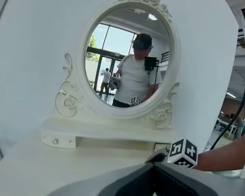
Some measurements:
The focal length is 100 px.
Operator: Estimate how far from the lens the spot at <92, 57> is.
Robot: 53.4 centimetres
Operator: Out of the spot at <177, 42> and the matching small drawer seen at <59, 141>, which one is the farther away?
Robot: the spot at <177, 42>
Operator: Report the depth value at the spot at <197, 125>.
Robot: 66.9 centimetres
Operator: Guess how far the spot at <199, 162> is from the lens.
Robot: 20.8 centimetres
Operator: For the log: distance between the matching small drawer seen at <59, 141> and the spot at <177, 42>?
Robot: 79.4 centimetres
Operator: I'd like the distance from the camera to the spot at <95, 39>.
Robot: 51.6 centimetres
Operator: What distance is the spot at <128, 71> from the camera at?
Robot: 57.8 centimetres
